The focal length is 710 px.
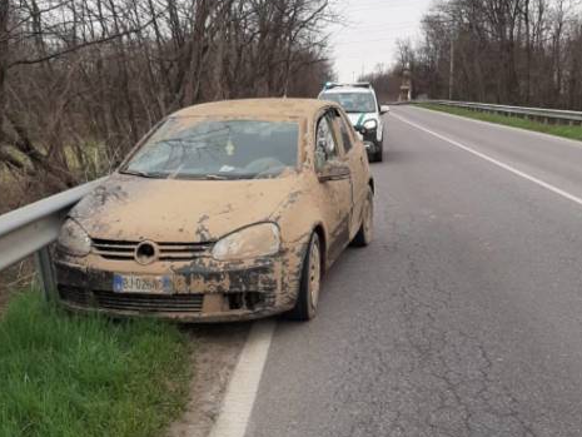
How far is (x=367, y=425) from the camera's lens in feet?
11.8

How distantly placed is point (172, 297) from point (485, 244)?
408 centimetres

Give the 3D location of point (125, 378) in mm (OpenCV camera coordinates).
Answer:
(-899, 872, 3844)

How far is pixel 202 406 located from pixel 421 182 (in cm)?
967

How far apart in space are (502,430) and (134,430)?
180 cm

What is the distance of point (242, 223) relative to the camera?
15.6ft

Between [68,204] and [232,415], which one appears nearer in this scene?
[232,415]

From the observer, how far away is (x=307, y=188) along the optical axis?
543cm

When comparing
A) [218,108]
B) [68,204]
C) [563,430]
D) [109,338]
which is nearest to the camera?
[563,430]

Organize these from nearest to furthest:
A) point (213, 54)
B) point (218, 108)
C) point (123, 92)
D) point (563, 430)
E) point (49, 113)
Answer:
point (563, 430), point (218, 108), point (49, 113), point (123, 92), point (213, 54)

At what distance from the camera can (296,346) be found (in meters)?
4.69

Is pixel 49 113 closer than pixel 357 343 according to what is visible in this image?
No

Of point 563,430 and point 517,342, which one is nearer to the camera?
point 563,430

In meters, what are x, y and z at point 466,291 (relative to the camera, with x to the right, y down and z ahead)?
(1.45, 0.60, 5.87)

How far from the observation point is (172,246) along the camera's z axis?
4.64 meters

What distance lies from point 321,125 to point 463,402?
334cm

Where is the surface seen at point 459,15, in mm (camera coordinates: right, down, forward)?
(14950, -17936, 63122)

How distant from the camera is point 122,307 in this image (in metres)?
4.71

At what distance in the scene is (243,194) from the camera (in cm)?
515

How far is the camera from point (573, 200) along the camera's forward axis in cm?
1010

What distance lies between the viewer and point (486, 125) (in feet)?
104

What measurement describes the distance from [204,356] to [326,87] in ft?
52.2

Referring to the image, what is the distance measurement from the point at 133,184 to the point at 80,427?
8.48 ft
